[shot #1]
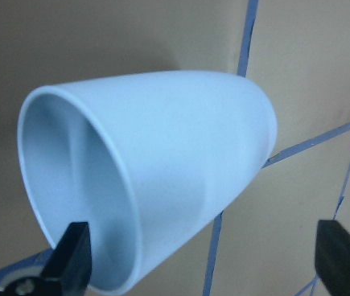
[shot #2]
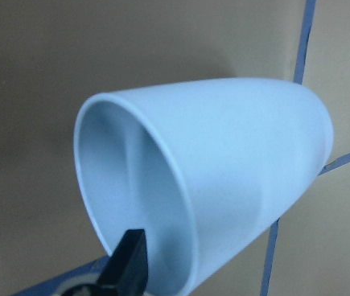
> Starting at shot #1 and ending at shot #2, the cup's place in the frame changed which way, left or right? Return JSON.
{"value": "right"}
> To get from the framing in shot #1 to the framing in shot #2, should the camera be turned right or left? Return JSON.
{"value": "left"}
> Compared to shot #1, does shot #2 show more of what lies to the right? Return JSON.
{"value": "no"}
